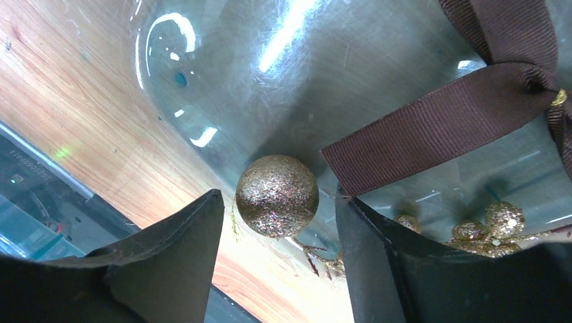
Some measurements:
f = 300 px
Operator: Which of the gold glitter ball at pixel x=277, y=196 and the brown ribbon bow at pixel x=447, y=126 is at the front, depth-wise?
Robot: brown ribbon bow
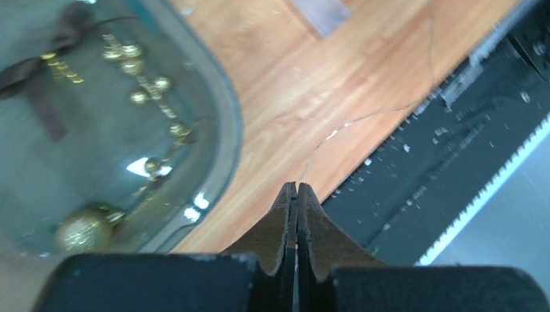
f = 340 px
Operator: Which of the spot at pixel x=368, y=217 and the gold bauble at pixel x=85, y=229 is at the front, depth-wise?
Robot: gold bauble at pixel x=85, y=229
